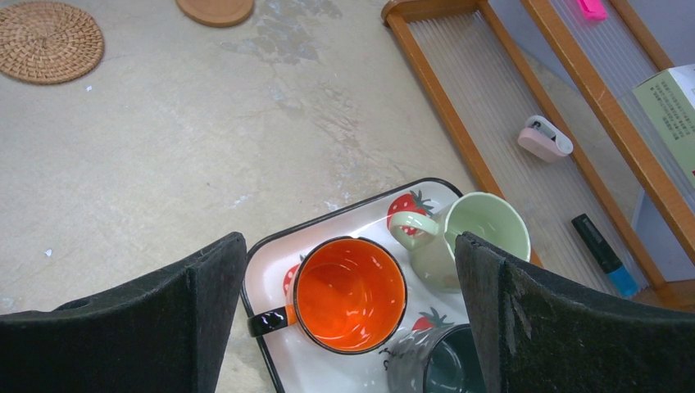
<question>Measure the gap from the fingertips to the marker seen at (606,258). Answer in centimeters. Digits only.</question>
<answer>41.1</answer>
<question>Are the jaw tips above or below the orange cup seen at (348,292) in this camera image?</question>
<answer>above</answer>
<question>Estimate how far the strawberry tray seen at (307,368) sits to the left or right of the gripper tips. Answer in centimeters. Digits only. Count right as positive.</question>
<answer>-4.0</answer>
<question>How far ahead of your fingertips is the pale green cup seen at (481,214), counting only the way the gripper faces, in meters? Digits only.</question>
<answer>0.123</answer>
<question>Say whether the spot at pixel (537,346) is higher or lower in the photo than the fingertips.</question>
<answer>lower</answer>
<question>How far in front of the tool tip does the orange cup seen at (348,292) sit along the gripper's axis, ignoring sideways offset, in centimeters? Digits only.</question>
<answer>6.5</answer>
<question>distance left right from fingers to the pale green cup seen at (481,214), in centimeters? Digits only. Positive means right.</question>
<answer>12.5</answer>
